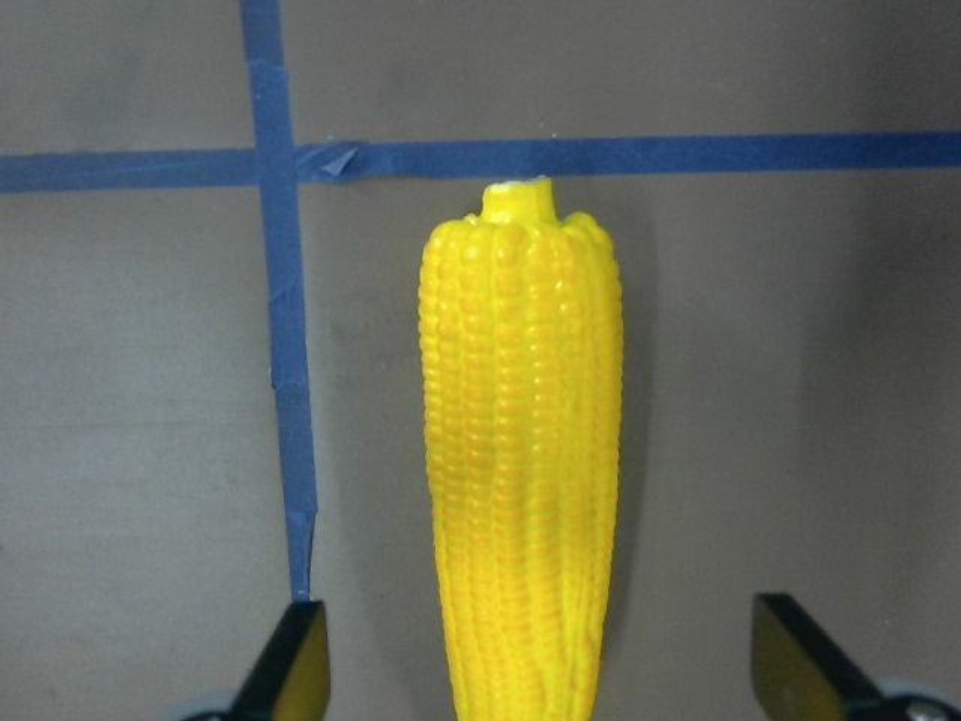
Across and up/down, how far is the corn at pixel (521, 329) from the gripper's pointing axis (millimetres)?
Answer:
left: 3 / up: 65
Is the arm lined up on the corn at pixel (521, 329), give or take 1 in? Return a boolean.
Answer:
false
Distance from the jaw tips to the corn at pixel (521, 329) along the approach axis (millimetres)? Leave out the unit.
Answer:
8
